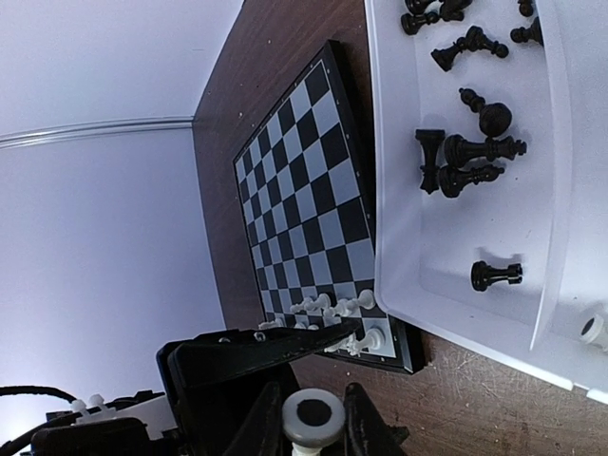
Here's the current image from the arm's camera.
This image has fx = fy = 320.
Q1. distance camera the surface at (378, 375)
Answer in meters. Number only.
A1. 0.275

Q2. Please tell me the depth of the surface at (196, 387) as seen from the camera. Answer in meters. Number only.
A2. 0.124

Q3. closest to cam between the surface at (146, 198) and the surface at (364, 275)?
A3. surface at (364, 275)

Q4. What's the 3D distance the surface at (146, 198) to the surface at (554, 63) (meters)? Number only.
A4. 0.842

